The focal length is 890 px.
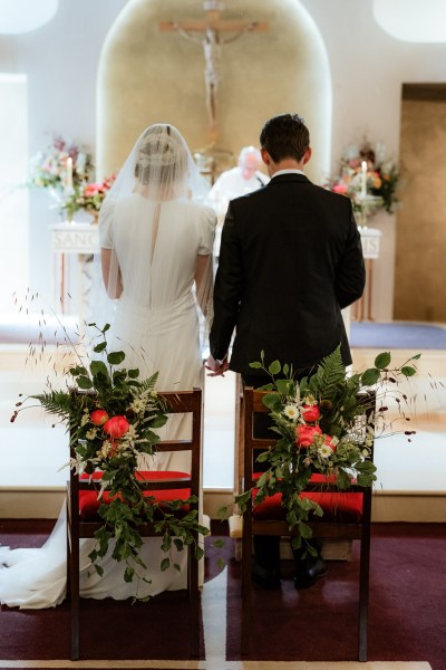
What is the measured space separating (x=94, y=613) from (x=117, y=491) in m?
0.69

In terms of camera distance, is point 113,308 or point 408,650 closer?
point 408,650

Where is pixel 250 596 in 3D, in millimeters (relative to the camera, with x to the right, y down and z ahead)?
(89, 852, 2891)

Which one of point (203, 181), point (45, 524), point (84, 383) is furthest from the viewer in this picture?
point (45, 524)

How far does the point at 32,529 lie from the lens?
13.2 ft

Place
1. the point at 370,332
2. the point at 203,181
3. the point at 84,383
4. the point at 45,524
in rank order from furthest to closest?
the point at 370,332 > the point at 45,524 > the point at 203,181 > the point at 84,383

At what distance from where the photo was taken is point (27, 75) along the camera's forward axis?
9617mm

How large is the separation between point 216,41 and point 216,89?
506 millimetres

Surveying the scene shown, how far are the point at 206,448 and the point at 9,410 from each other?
1.66 meters

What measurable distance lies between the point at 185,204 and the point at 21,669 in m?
1.70

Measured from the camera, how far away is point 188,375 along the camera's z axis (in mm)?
3443

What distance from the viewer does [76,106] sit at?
9.69m

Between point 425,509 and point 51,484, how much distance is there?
1771 millimetres

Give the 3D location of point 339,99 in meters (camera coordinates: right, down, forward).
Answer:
(1.29, -2.60, 9.80)

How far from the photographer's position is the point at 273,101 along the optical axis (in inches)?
402

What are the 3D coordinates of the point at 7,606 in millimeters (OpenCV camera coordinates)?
(-786, 989, 3230)

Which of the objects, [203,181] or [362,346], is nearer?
[203,181]

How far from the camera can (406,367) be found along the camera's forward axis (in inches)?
105

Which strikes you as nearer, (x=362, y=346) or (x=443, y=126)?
(x=362, y=346)

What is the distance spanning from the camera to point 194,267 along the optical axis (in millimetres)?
3402

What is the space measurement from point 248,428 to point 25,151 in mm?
8581

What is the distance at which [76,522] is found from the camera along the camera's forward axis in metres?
2.86

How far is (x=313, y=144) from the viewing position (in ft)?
33.8
